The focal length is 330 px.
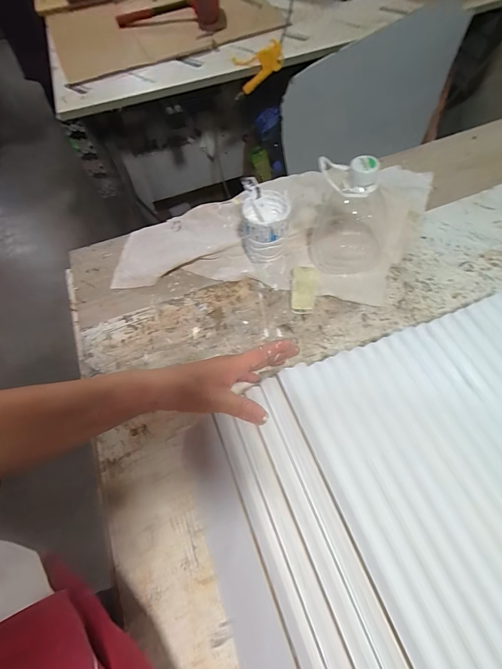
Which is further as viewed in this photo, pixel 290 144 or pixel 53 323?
pixel 53 323

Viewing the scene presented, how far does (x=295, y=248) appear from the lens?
506 mm

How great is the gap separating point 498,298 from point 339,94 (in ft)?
2.86

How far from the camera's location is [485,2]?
0.90m

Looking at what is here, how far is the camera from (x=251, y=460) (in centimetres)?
33.4

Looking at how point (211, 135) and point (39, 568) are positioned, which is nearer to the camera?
point (39, 568)

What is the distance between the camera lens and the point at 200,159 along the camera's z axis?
137.6 centimetres

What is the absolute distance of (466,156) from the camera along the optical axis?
1.976 feet

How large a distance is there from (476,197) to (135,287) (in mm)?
563

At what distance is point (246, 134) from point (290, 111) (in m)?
0.42

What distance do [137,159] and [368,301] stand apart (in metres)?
1.25

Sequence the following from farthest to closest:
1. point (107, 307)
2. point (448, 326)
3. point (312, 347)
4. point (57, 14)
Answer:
point (57, 14)
point (107, 307)
point (312, 347)
point (448, 326)

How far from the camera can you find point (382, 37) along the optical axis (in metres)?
0.83

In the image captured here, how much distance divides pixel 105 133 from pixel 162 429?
1.23 metres

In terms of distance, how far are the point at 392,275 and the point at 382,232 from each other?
7.6 centimetres

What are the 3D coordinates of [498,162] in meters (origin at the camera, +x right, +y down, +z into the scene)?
(0.450, -0.313, 0.598)

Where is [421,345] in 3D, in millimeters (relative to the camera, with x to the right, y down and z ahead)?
(182, 12, 352)

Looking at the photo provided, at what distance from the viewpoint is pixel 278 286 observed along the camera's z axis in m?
0.48

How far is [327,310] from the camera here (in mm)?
461

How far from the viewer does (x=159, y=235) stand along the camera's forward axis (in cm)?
55.9

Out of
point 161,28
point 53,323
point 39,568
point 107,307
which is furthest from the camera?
point 53,323

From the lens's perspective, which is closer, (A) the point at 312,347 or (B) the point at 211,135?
(A) the point at 312,347

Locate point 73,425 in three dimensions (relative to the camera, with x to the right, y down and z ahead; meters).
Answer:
(-0.169, 0.086, 0.312)
